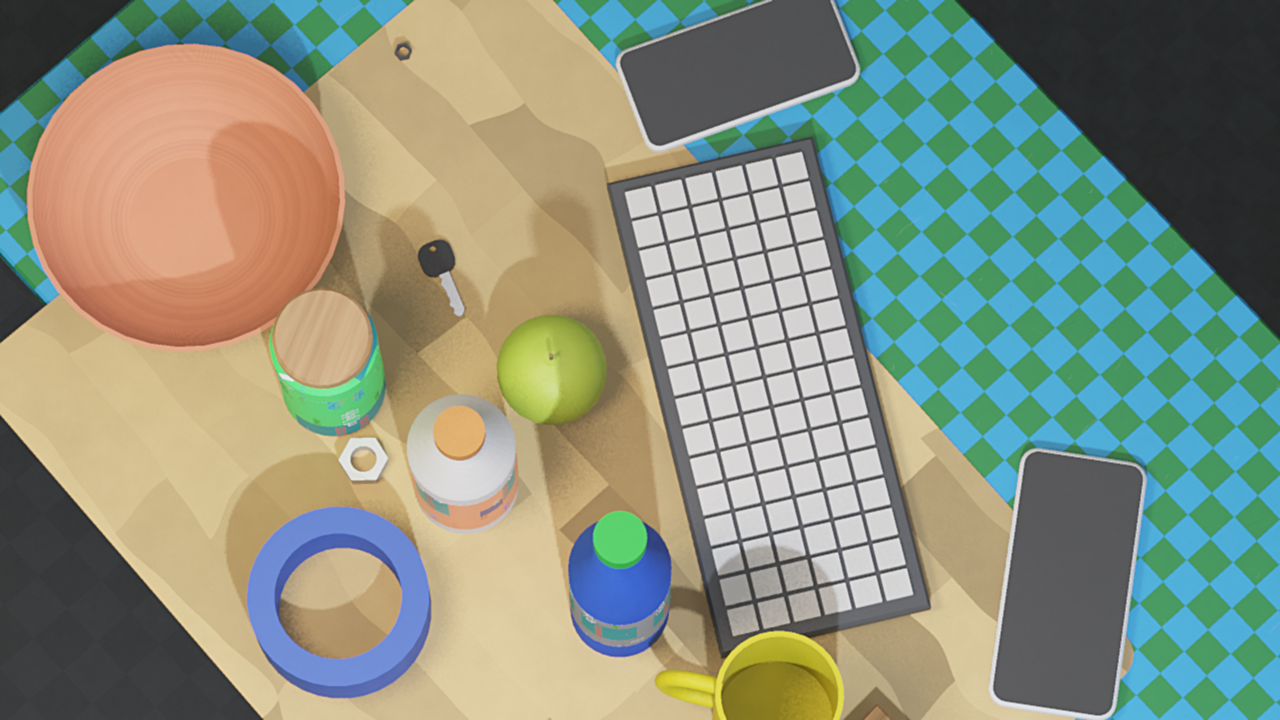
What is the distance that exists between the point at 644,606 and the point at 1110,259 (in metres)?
0.402

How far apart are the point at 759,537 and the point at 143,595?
0.939m

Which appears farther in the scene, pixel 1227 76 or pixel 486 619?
pixel 1227 76

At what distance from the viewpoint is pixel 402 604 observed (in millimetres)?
3110

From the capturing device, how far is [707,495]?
315.7 centimetres

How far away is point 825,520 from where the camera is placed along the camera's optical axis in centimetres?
315.7

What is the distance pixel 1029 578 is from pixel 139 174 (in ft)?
1.960

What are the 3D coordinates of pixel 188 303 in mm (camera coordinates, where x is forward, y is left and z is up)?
(3191, 275, 34)

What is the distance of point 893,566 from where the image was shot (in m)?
3.148

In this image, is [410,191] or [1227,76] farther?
[1227,76]

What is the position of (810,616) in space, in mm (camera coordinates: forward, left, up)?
(3141, -102, -154)

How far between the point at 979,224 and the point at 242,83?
459mm

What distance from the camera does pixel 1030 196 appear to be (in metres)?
3.217

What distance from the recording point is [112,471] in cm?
317.5

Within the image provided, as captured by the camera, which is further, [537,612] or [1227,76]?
[1227,76]

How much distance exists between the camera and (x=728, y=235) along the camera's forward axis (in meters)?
3.195

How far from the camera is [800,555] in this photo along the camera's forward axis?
10.331ft

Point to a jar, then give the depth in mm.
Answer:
[328,362], 3046 mm
